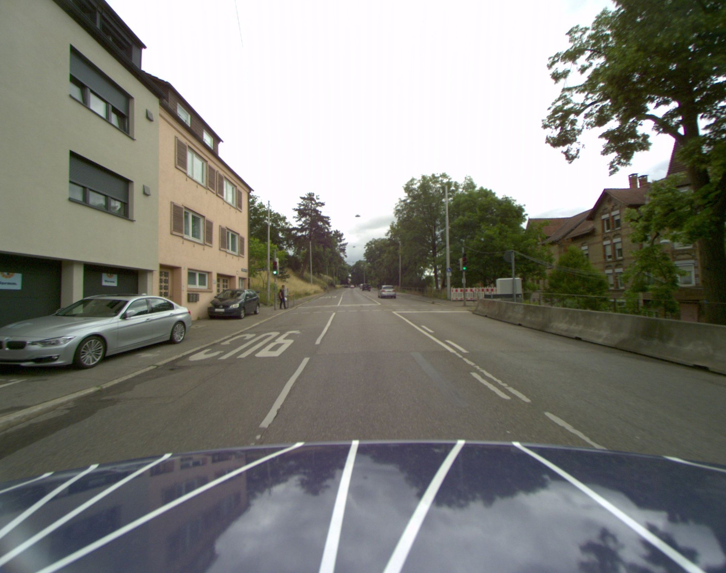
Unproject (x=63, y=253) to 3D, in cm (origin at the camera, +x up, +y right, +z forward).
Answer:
(85, -778, 792)

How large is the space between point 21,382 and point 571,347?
12610 millimetres

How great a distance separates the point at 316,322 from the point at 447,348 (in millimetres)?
6765

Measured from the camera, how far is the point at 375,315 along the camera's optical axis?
781 inches

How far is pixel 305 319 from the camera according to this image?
15.5m

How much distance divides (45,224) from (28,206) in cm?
51

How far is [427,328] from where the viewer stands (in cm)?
1337

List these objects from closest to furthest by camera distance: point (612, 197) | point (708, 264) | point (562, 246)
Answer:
point (708, 264) < point (612, 197) < point (562, 246)

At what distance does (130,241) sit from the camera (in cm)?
1028

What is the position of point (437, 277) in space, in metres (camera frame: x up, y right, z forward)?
(1.21, 9.57, 40.53)

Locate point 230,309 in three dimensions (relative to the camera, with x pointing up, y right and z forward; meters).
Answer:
(-1.09, -6.31, 14.71)

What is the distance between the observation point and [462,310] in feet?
71.3

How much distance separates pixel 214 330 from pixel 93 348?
631 centimetres

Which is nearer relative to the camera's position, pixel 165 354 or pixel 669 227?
pixel 165 354

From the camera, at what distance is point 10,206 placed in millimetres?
6767

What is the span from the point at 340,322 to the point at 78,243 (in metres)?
9.20

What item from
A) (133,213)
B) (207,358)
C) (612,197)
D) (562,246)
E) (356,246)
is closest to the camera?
(207,358)

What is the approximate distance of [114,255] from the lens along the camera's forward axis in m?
9.59

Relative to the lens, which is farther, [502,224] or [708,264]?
[502,224]

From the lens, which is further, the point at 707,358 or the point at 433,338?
the point at 433,338

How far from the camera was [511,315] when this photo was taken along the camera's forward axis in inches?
504

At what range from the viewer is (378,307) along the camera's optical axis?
2760 centimetres

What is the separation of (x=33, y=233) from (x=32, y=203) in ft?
2.27
